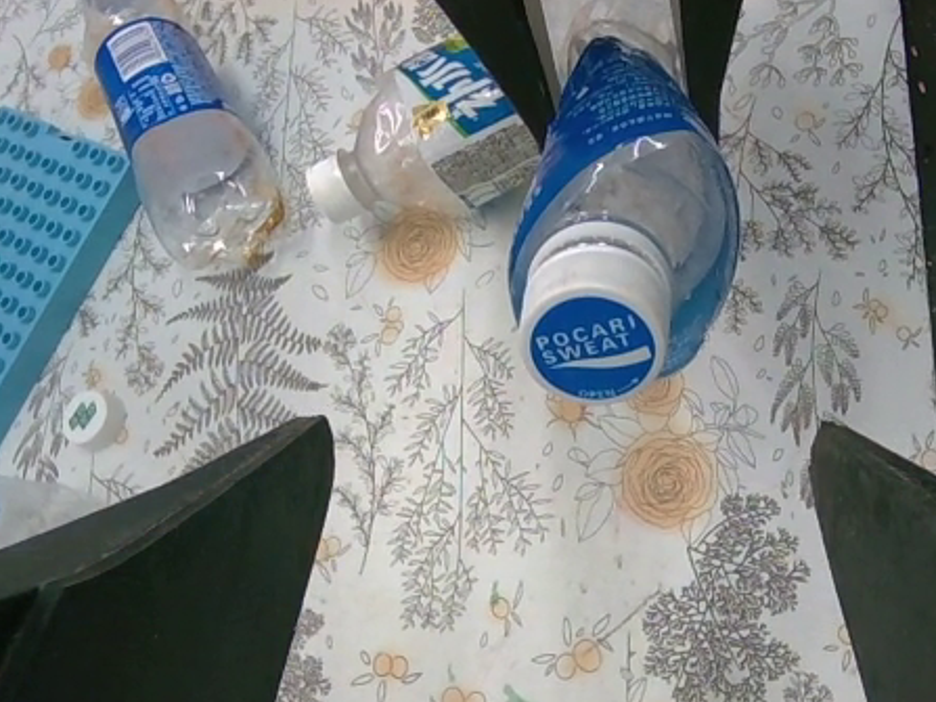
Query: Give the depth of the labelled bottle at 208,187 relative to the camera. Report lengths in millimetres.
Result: The labelled bottle at 208,187 sits about 398mm away.
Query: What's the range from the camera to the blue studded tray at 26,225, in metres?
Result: It's 0.467m away.
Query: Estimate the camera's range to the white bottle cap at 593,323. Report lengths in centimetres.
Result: The camera is 15.6cm from the white bottle cap at 593,323.
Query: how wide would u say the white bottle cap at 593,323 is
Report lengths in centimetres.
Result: Around 2.9cm across.
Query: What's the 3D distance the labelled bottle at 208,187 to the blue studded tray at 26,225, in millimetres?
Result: That's roughly 154mm.
